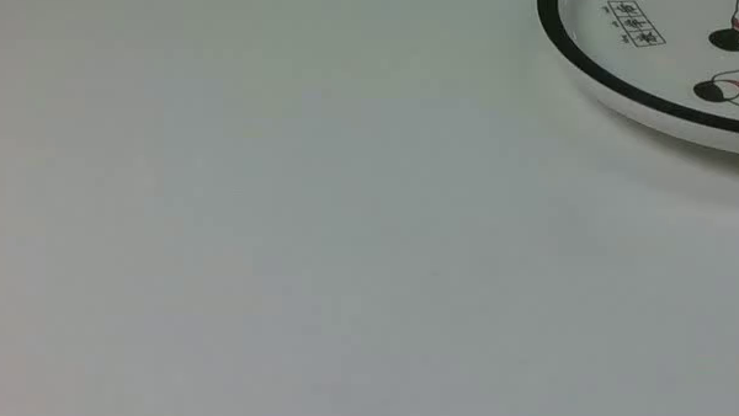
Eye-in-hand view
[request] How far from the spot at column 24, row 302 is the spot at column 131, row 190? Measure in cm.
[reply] Looks like 5.8cm.
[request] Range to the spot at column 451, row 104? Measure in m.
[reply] Its depth is about 0.417m.
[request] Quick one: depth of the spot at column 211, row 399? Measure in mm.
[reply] About 306mm from the camera.
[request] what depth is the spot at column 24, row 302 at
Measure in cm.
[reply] 34.4cm, roughly.
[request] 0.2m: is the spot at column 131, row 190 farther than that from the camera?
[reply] yep
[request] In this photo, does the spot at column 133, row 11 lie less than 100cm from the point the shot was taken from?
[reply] yep
